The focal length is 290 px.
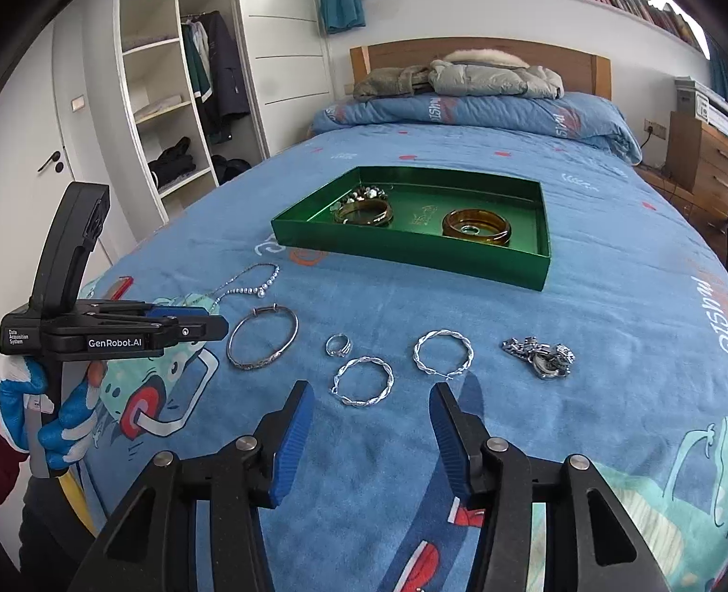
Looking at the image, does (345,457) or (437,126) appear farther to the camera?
(437,126)

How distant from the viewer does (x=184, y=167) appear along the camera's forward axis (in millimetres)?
1119

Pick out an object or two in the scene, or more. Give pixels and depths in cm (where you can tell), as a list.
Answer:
- green tray (412, 253): 26.2 cm
- wardrobe (186, 109): 98.5 cm
- small ring (338, 345)
- silver bangle (264, 337)

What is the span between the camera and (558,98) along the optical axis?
825mm

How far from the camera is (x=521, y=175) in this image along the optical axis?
46.6 centimetres

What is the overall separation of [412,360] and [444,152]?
61.1cm

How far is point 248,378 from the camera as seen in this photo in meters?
0.20

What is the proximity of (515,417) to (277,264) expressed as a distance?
0.27m

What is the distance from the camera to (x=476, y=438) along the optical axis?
0.07 m

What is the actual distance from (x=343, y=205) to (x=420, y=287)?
0.626ft

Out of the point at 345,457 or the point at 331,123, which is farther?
the point at 331,123

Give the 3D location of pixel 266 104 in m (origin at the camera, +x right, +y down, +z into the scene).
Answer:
(-0.534, -1.051, 1.269)

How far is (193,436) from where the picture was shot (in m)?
0.17

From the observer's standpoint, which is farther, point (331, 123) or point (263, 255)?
point (331, 123)

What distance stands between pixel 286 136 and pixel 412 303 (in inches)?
64.23

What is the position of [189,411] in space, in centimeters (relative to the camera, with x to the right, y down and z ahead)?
(-14.2, 9.1, 18.9)

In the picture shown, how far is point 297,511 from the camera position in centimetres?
12.4

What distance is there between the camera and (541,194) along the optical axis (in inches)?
11.92
